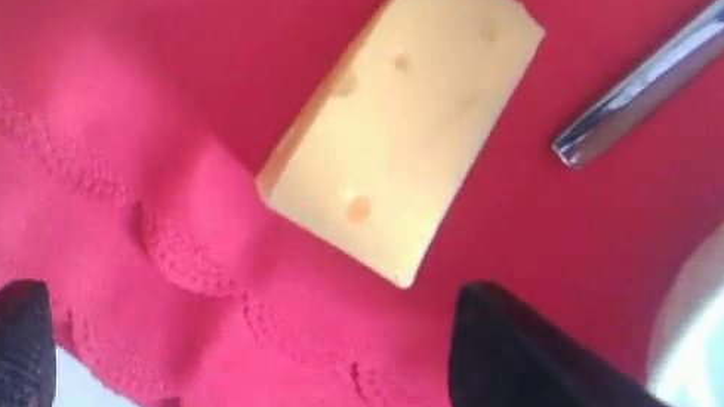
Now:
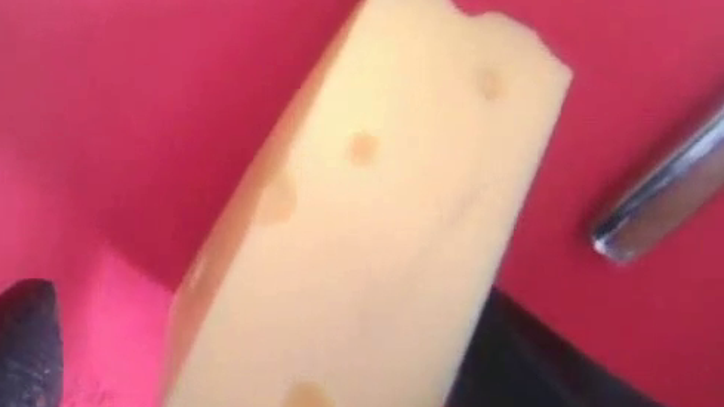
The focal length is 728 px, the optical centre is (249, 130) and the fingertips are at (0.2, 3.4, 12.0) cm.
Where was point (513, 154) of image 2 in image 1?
[498, 75]
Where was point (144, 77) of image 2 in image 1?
[254, 18]
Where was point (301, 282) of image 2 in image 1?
[358, 133]
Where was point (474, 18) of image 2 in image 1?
out of view
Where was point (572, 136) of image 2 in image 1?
[542, 75]
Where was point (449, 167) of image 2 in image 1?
[456, 80]
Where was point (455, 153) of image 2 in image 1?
[461, 71]
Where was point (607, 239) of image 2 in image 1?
[562, 148]
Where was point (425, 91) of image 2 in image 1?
[445, 32]
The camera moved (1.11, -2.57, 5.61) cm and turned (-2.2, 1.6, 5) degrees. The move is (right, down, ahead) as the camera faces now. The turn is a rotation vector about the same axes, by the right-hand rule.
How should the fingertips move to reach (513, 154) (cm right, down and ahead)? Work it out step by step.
Match in image 1: (498, 75)
Lens distortion: small
Corrected for the turn = (498, 75) rotated by (2.2, -1.6, -5) degrees = (470, 27)
Parallax in y = 27 - 154 = -127 px
Pixels from centre = 27 - 130 = -103 px
Depth = (focal length * move down - pixels from centre * move ahead) / parallax = (728 * (-2.57) - (-103) * 5.61) / (-127) = (-1870.96 - (-577.83)) / (-127) = -1293.13 / (-127) = 10.2 cm
Right of the camera = (x - centre x) * depth / focal length = (513 - 249) * 10.2 / 728 = 3.7 cm
Down from the camera = (y - centre y) * depth / focal length = (154 - 130) * 10.2 / 728 = 0.3 cm
From the fingertips = (right, down, depth) - fingertips = (3.7, 0.3, 10.2) - (0.2, 3.4, 12.0) = (3.5, -3.1, -1.8) cm
Between the fingers? no
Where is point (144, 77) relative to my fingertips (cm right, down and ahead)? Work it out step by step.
Match in image 1: (254, 18)
Lens distortion: small
Corrected for the turn = (254, 18) rotated by (2.2, -1.6, -5) degrees = (223, -10)
Parallax in y = -10 - 77 = -87 px
Pixels from centre = -10 - 130 = -140 px
Depth = (focal length * move down - pixels from centre * move ahead) / parallax = (728 * (-2.57) - (-140) * 5.61) / (-87) = (-1870.96 - (-785.4)) / (-87) = -1085.56 / (-87) = 12.5 cm
Right of the camera = (x - centre x) * depth / focal length = (144 - 249) * 12.5 / 728 = -1.8 cm
Down from the camera = (y - centre y) * depth / focal length = (77 - 130) * 12.5 / 728 = -0.9 cm
From the fingertips = (right, down, depth) - fingertips = (-1.8, -0.9, 12.5) - (0.2, 3.4, 12.0) = (-2.0, -4.3, 0.5) cm
Between the fingers? no
